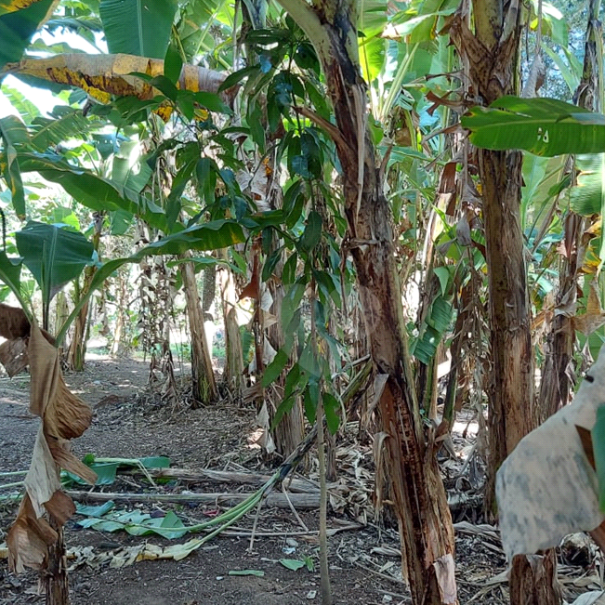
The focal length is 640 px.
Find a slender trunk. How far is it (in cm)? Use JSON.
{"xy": [322, 470], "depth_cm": 366.4}
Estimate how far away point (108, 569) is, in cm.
420.0
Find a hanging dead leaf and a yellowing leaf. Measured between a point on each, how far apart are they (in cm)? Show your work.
Hanging dead leaf: at (46, 455), depth ≈ 295.4 cm
Yellowing leaf: at (117, 76), depth ≈ 424.9 cm
Difference in the image plane ≈ 225.6 cm
Depth difference = 424.9 − 295.4 = 129.5 cm
Total distance = √(difference in the image plane² + depth difference²) = √(225.6² + 129.5²) = 260.1 cm
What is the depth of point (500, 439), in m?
2.808
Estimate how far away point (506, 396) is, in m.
2.767
